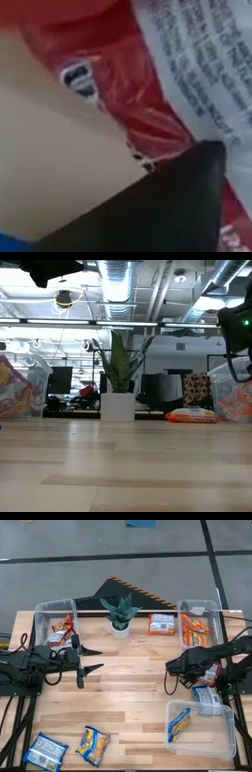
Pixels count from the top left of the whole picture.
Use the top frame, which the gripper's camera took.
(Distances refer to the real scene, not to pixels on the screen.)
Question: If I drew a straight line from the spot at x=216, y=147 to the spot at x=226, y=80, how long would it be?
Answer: About 1.3 centimeters

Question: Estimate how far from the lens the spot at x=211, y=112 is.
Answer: About 10.5 centimeters

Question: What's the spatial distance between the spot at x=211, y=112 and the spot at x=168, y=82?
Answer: About 1.0 centimeters

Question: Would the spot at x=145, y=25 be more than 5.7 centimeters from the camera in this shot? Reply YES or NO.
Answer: YES

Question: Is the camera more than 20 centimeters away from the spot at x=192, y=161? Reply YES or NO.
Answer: NO

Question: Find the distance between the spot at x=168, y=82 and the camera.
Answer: About 10.4 centimeters

